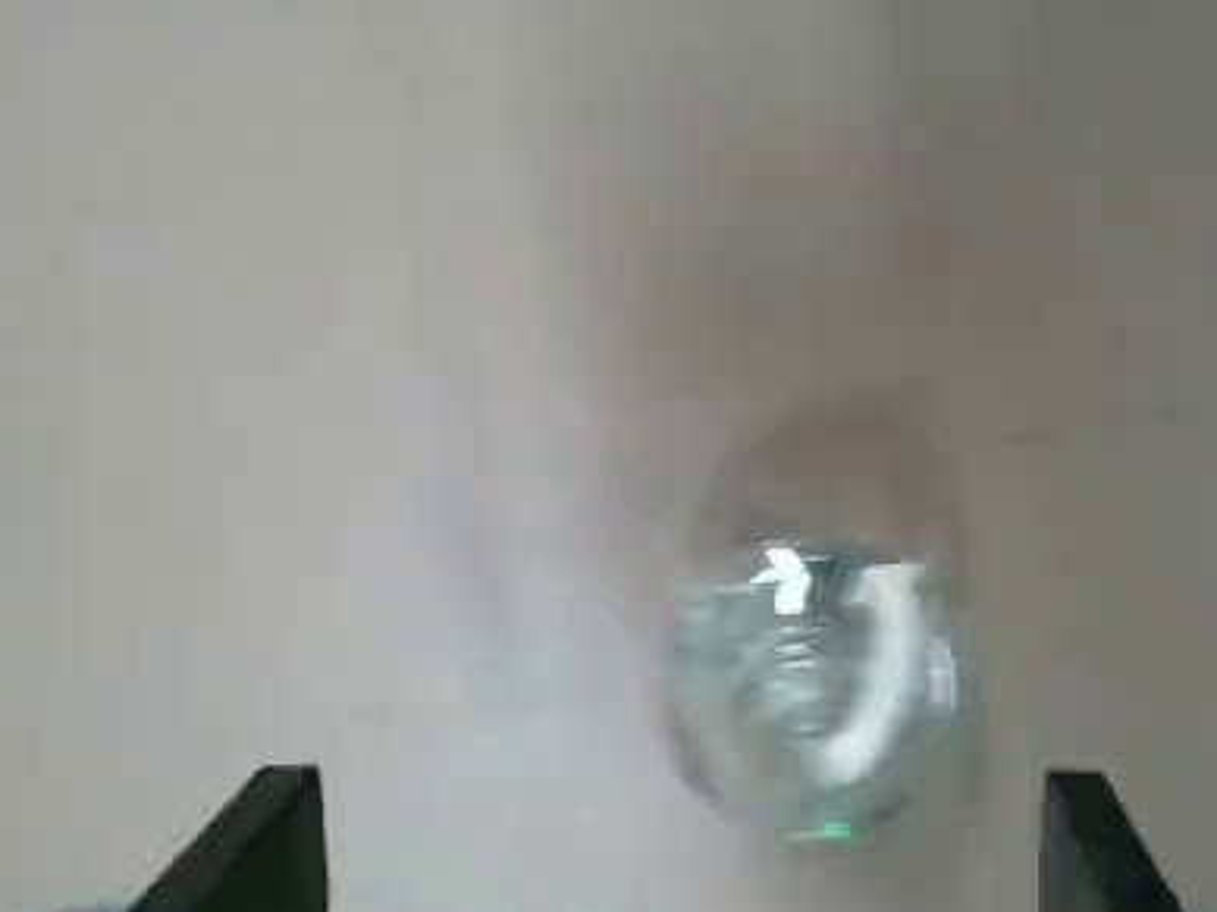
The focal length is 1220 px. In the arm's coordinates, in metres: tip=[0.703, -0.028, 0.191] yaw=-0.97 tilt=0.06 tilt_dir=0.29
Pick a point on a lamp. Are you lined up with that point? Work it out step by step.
Lamp: pixel (817, 678)
Where the gripper would land: (725, 524)
Error right in the picture ~ 0.025 m
Error up in the picture ~ -0.043 m
Picture right, in the arm's axes = (cos(yaw), sin(yaw)) = (cos(-0.97), sin(-0.97)) = (0.565, -0.825)
Picture up, in the arm's axes = (-sin(yaw), cos(yaw)) = (0.825, 0.565)
Move = error right * picture right + error up * picture up = 0.025 * (0.565, -0.825) + (-0.043) * (0.825, 0.565) = (-0.021, -0.045) m
Target = tip + move = (0.703, -0.028) + (-0.021, -0.045) = (0.682, -0.073) m
Length of the move = sqrt((-0.021)**2 + (-0.045)**2) = 0.050 m
Lined up (within 0.02 m)? 0.050 >= 0.02, so no
